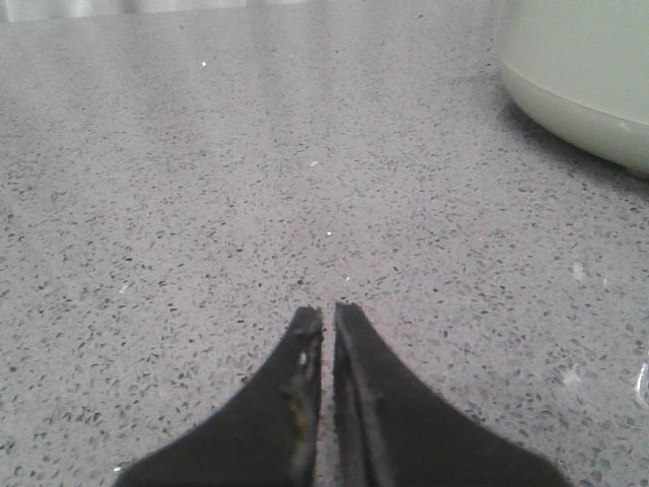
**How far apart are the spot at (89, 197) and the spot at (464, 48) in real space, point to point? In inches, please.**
12.8 in

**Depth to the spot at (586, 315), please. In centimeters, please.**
17.6 cm

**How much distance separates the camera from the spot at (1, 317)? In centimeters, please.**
18.8 cm

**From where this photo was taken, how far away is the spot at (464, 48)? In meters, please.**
0.431 m

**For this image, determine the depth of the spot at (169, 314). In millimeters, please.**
185 mm

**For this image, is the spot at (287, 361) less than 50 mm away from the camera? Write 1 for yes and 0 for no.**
0

